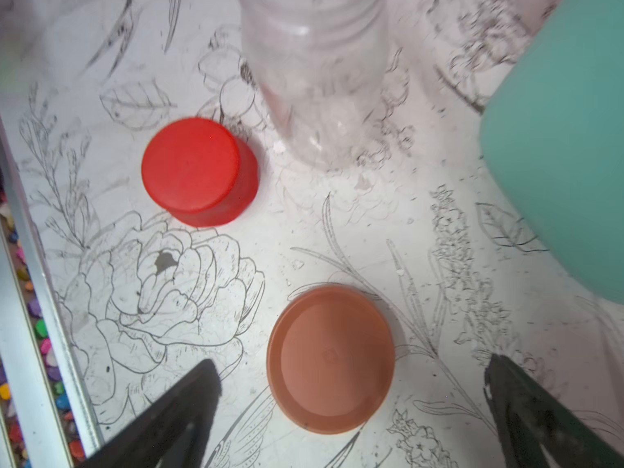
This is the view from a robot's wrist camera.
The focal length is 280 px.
**If the wrist turned the camera toward the teal bin seen at (618, 127), would it be turning right or left?**
Right.

**If two balls were rolled at equal speed straight from the camera, one to the jar and one to the lid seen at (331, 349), which object would be hit later, the jar or the lid?**
The lid.

**If the jar were moved to exactly where the lid is, would it look smaller in the photo?**
Yes.

**If you slide a sheet of paper up over the printed photo from its bottom edge, which of the jar or the lid gets hidden first?**
The lid.

